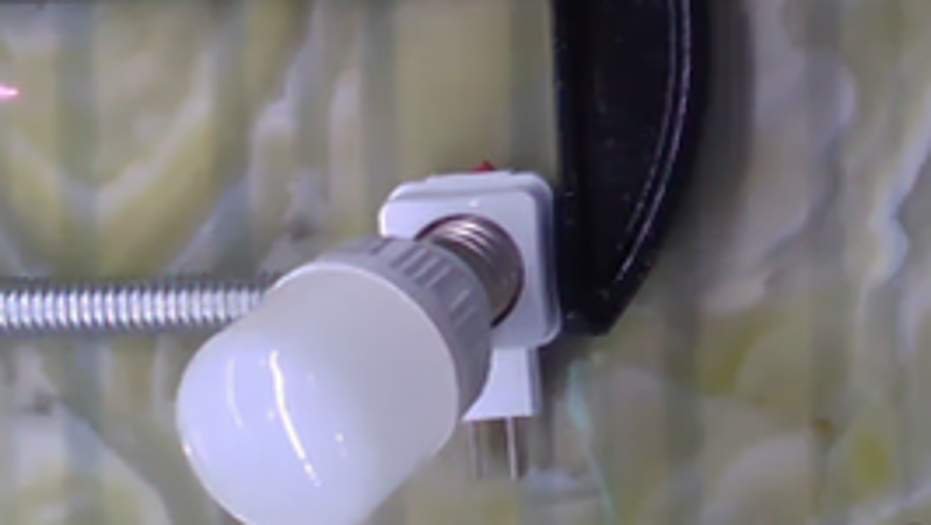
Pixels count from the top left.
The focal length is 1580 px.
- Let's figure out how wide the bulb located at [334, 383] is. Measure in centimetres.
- Maybe 4.6 cm.
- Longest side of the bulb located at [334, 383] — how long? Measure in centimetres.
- 6.8 cm end to end.
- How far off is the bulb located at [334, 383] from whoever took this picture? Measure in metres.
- About 0.309 m.
